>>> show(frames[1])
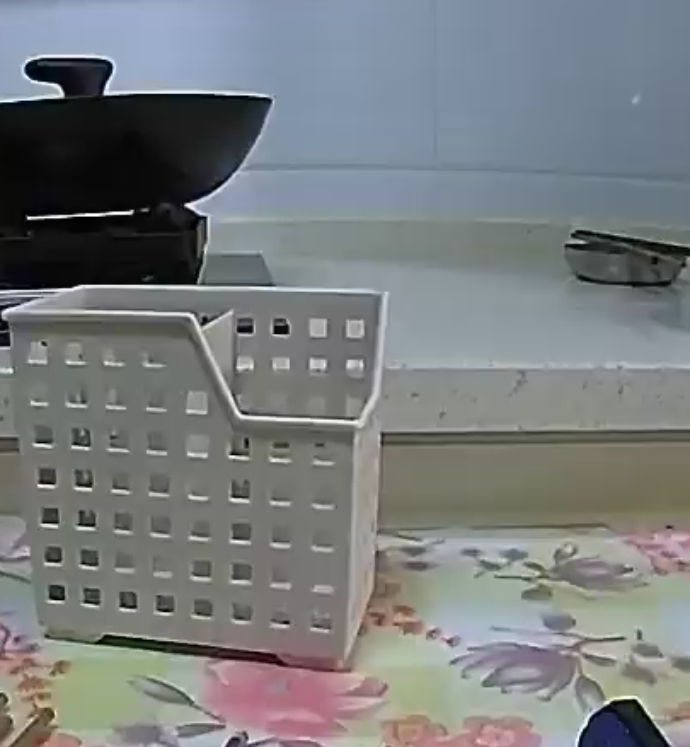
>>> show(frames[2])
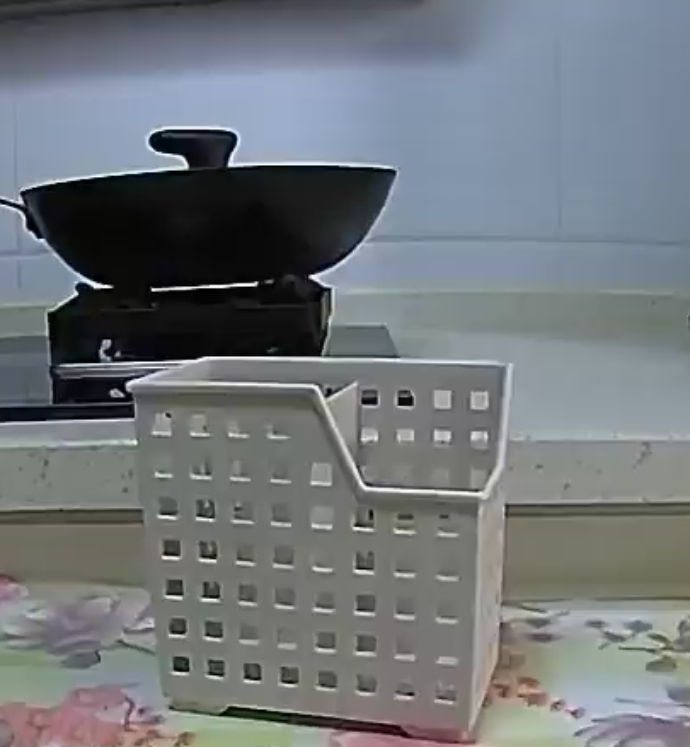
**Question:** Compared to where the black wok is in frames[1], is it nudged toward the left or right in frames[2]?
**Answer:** Right

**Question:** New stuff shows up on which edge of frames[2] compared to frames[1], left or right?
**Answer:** Left

